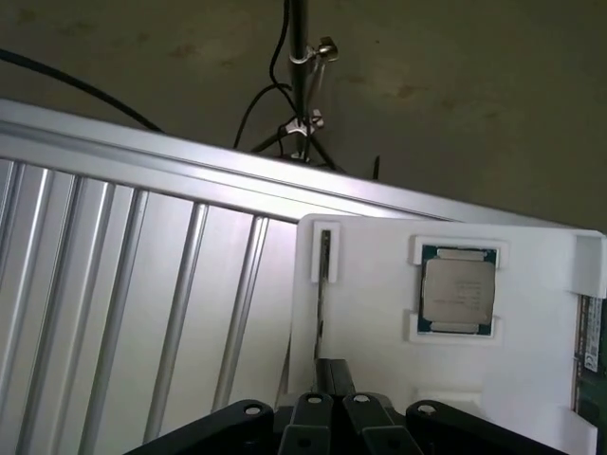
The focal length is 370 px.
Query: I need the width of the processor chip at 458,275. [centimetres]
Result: To fit around the processor chip at 458,275, the fingers should spread 4.4 centimetres.
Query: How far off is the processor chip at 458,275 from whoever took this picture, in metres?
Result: Looking through the camera, the processor chip at 458,275 is about 0.221 metres away.
